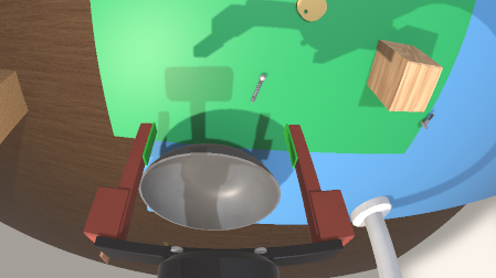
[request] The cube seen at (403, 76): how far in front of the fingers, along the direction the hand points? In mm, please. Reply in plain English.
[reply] Around 21 millimetres forward.
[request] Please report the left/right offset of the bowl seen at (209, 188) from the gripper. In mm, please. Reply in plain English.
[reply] From here, 16 millimetres to the left.
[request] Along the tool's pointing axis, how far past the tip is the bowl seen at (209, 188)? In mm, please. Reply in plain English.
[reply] The bowl seen at (209, 188): 65 millimetres.
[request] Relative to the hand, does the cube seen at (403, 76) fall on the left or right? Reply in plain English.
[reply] Should be right.
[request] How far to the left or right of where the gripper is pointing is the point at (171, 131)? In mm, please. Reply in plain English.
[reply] Approximately 58 millimetres to the left.
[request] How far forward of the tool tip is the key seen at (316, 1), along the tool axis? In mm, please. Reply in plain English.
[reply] Still 73 millimetres.
